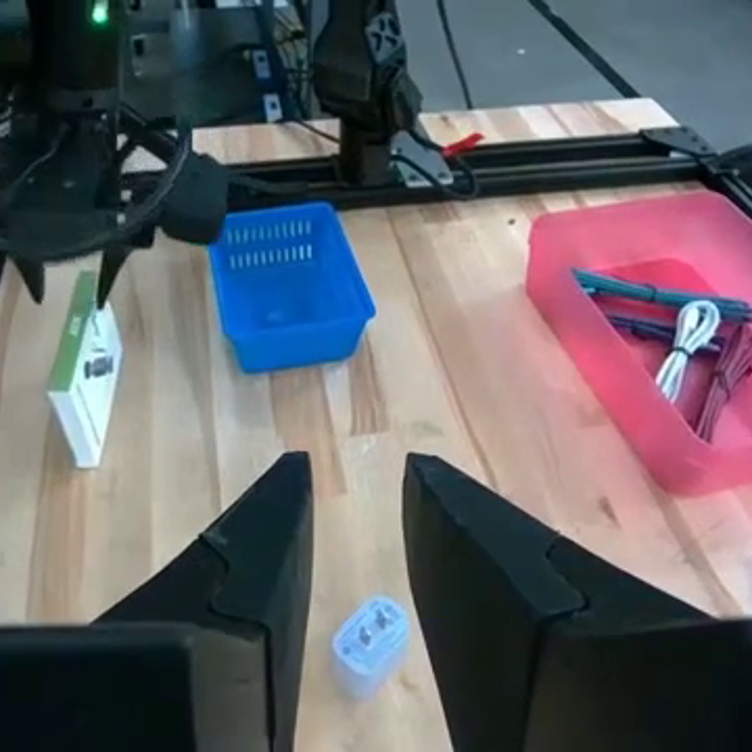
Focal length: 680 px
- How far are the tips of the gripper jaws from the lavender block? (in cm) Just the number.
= 27.8
